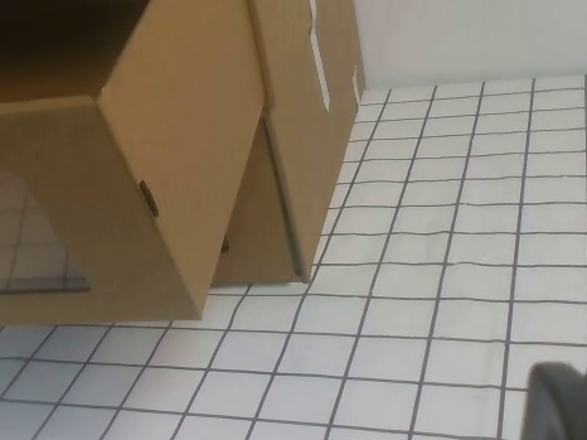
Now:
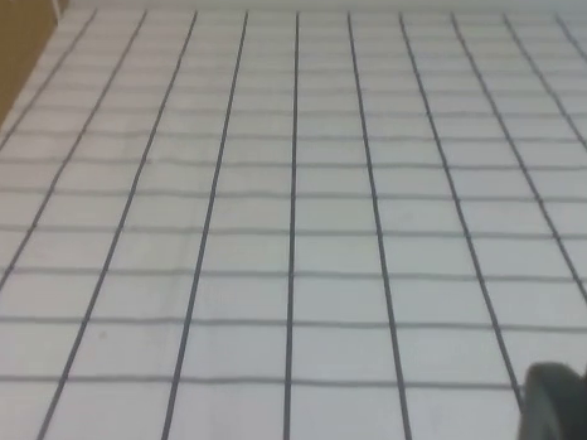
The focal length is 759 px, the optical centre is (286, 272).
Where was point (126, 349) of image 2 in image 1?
out of view
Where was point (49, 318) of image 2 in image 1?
[381, 428]
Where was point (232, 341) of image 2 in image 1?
out of view
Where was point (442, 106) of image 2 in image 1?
out of view
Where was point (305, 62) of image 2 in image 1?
out of view
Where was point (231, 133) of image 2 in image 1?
[524, 229]
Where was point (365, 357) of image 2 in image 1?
out of view
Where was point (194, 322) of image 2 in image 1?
out of view
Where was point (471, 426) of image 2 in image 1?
out of view
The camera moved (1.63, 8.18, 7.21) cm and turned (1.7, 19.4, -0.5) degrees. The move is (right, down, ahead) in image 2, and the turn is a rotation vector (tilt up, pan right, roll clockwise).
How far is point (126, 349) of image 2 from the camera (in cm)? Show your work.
Same point in image 1: out of view, so can't triangulate
Depth ≈ 34.1 cm
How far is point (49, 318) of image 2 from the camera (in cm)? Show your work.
Same point in image 1: (381, 428)
Lens distortion: small
Without the rotation = (381, 428) rotated by (-1.7, -19.4, 0.5) degrees = (119, 454)
Parallax in y = 454 - 318 = 136 px
Pixels from centre = 454 - 272 = 182 px
Depth = (focal length * move down - pixels from centre * move ahead) / parallax = (759 * 8.18 - 182 * 7.21) / 136 = (6208.62 - 1312.22) / 136 = 4896.4 / 136 = 36.0 cm
